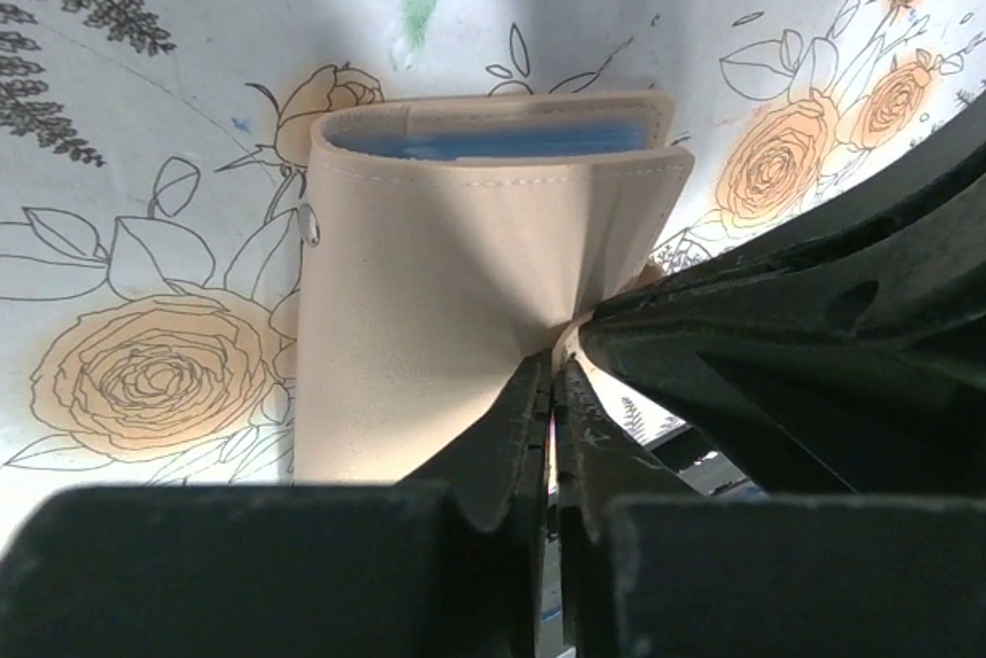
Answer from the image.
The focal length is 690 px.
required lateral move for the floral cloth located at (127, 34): left
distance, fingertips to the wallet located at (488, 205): 4.8 cm
